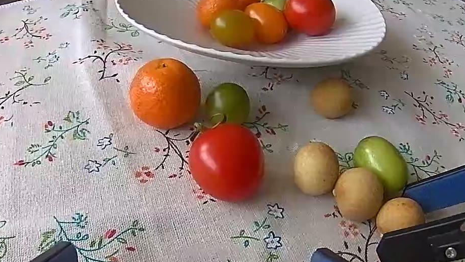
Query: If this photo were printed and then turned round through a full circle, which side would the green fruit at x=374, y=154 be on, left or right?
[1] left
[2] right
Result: 2
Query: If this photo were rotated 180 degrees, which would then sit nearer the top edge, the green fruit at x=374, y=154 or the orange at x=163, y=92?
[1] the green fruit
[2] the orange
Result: 1
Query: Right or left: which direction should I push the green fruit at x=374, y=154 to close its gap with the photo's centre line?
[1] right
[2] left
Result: 2
